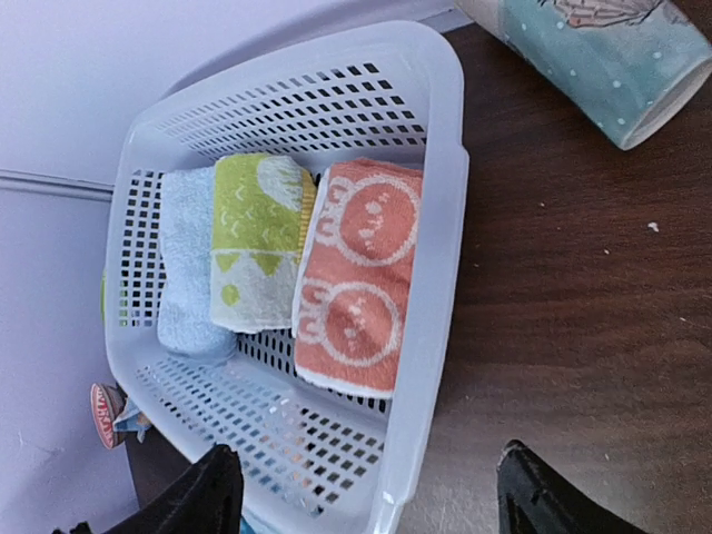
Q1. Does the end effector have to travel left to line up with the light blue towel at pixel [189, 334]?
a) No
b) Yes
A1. b

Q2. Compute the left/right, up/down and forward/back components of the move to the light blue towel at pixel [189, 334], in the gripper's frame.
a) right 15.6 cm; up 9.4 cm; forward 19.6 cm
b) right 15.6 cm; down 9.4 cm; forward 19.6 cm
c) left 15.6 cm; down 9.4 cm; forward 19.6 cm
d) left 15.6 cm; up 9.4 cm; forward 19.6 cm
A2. c

